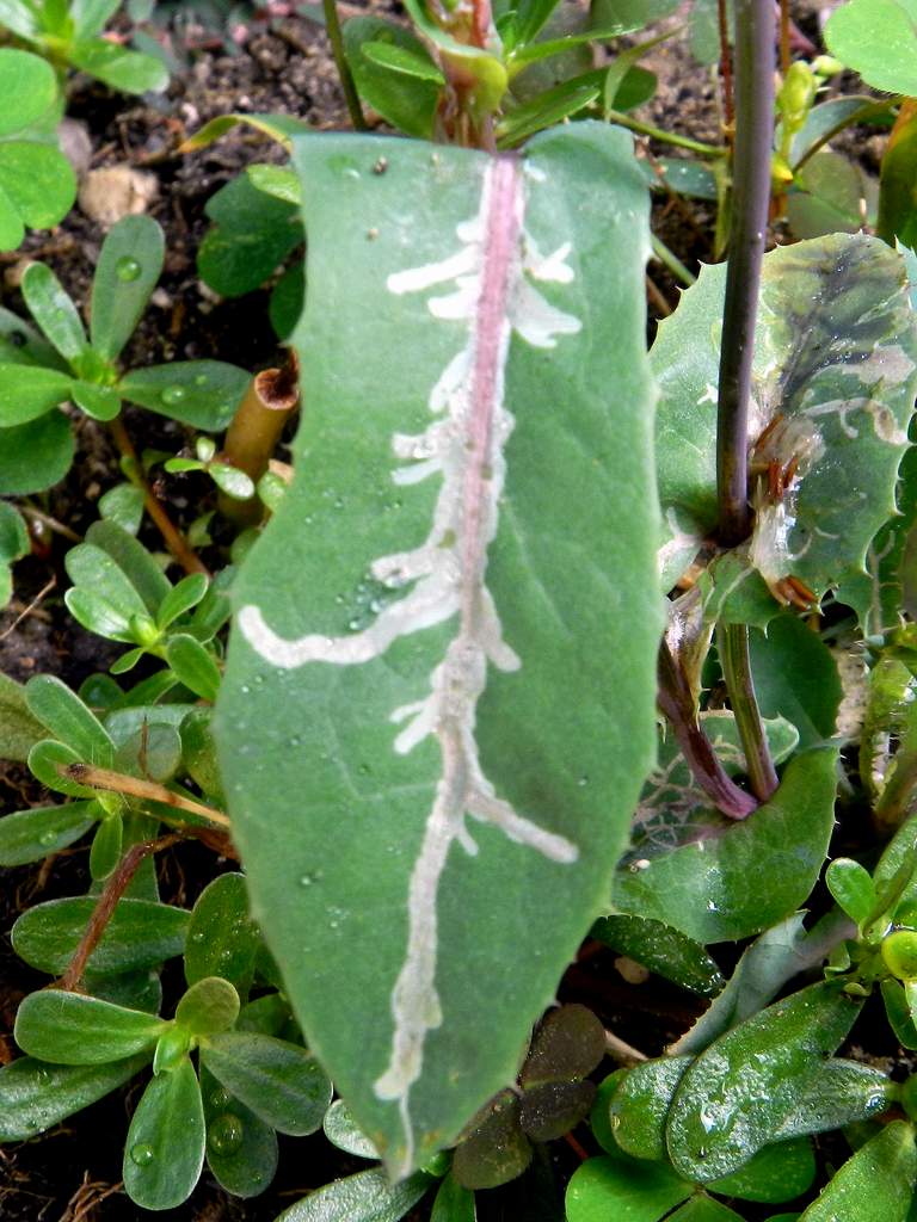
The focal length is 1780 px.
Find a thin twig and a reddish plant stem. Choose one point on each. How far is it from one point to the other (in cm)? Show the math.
Thin twig: pixel (139, 790), depth: about 16.4 cm
Reddish plant stem: pixel (109, 908), depth: about 16.3 cm
Difference across the image: about 1.1 cm
Depth difference = 16.4 - 16.3 = 0.1 cm
Total distance = sqrt(difference across the image^2 + depth difference^2) = sqrt(1.1^2 + 0.1^2) = 1.1 cm
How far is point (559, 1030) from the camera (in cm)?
16.3
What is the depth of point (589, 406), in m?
0.127
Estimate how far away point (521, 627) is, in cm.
12.7
